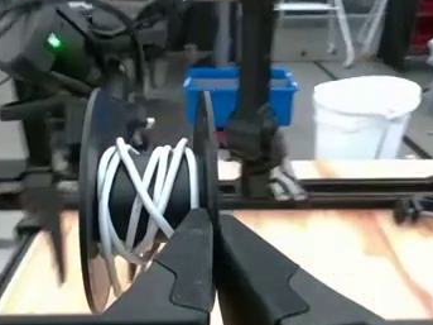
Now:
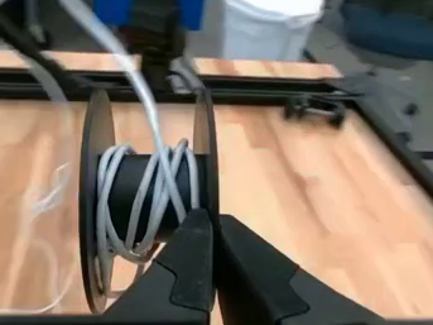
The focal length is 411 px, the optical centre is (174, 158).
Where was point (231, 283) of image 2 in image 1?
on the gripper
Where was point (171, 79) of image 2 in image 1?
[271, 186]
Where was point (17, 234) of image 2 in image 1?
out of view
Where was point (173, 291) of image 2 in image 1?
on the gripper
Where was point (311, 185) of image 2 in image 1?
out of view
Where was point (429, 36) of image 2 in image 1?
out of view
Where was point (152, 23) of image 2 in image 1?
[252, 137]
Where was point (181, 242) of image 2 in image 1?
on the gripper
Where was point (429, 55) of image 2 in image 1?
out of view
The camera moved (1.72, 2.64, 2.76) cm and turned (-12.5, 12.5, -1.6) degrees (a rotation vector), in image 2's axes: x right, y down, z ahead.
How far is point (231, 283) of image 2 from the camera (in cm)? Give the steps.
In image 1: it moves with the camera, so can't triangulate
Estimated depth ≈ 8.3 cm
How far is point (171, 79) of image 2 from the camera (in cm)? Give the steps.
In image 1: (271, 186)
Lens distortion: small
With the camera's turn undone = (271, 186) rotated by (12.5, -12.5, 1.6) degrees = (180, 97)
Parallax in y = 97 − 79 = 18 px
Pixels from centre = 97 − 158 = -61 px
Depth = (focal length × move down − pixels from centre × move ahead) / parallax = (411 × 2.64 − (-61) × 2.76) / 18 = (1085.04 − (-168.36)) / 18 = 1253.4 / 18 = 69.6 cm
